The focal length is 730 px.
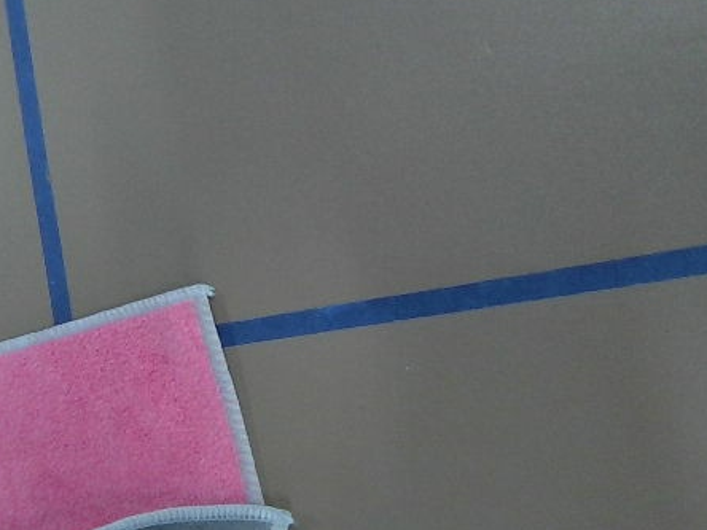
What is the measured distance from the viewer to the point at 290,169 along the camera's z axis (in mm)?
300

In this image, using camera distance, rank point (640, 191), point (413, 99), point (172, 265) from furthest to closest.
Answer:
point (172, 265) → point (413, 99) → point (640, 191)

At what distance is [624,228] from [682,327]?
39mm

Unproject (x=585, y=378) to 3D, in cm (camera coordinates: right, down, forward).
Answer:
(8.3, 4.1, 27.0)

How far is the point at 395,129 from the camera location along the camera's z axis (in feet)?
0.946

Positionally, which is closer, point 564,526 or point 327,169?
point 564,526

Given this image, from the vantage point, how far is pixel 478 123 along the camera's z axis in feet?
0.918

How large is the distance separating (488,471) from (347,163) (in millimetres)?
130

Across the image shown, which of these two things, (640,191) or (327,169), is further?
(327,169)

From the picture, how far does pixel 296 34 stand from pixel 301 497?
189 millimetres

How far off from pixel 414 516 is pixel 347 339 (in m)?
0.072

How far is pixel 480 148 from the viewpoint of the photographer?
0.917 feet

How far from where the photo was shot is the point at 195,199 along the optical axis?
31.1 centimetres

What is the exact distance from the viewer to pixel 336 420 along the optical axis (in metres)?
0.294

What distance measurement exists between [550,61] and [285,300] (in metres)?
0.137

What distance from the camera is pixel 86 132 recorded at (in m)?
0.325

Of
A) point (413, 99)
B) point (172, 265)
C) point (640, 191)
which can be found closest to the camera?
point (640, 191)

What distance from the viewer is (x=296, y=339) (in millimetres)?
299

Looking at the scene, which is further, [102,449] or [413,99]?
[102,449]

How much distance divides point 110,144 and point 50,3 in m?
0.074

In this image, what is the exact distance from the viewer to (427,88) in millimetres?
285

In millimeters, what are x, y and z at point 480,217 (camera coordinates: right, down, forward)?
(48, -18, 280)

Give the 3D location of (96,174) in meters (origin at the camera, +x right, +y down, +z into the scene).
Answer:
(-0.115, -0.041, 0.324)
